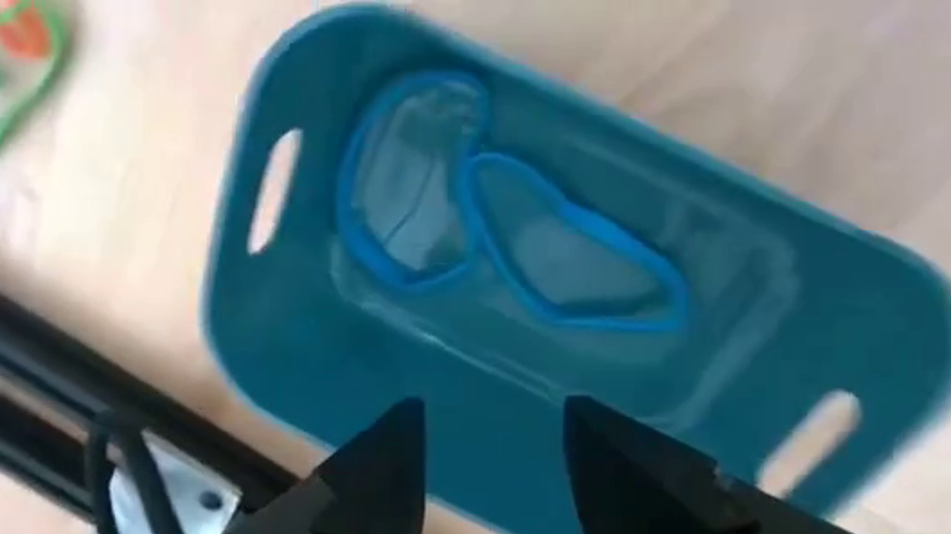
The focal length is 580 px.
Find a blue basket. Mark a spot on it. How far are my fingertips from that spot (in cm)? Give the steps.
Where the fingertips would meet: at (492, 431), depth ≈ 11.0 cm
Blue basket: at (577, 342), depth ≈ 18.7 cm
Ahead = object depth - fingertip depth = 18.7 - 11.0 = 7.7 cm
Right of the fingertips ≈ 3.5 cm
Down from the fingertips ≈ -1.5 cm
Total distance = √(ahead² + right² + down²) = √(7.7² + 3.5² + (-1.5)²) = 8.6 cm
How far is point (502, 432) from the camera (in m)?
0.179
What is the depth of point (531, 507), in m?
0.161
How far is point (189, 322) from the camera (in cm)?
22.3
